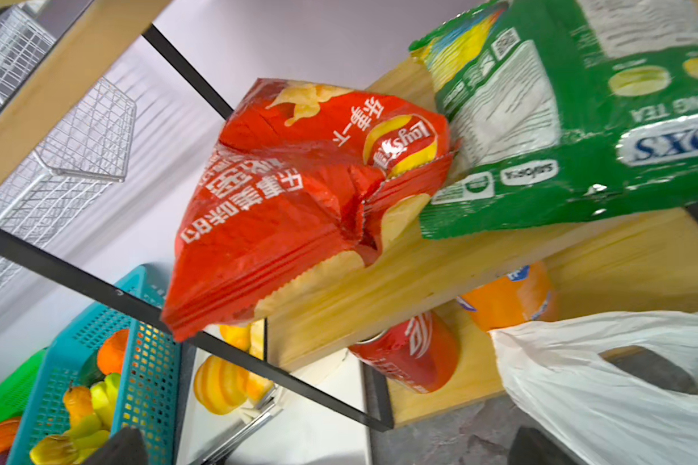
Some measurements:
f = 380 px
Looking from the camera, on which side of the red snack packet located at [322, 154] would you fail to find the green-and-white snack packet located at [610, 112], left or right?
Left
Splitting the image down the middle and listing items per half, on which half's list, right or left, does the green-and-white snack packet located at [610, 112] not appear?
Left
